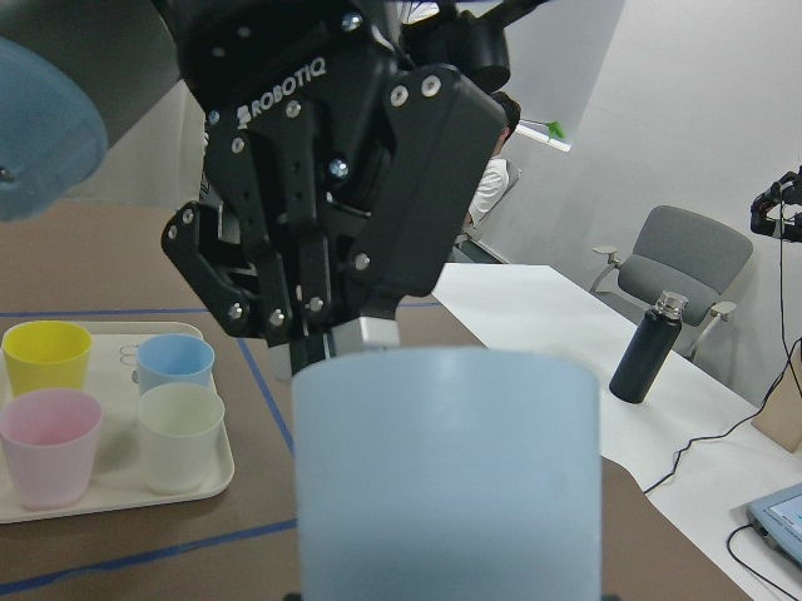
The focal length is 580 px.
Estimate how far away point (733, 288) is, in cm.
242.7
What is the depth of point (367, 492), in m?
0.122
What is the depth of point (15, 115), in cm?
19.6
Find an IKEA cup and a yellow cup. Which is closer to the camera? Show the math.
IKEA cup: at (449, 463), depth ≈ 11.8 cm
Yellow cup: at (45, 353), depth ≈ 59.0 cm
Compare the depths: 11.8 < 59.0
Answer: IKEA cup
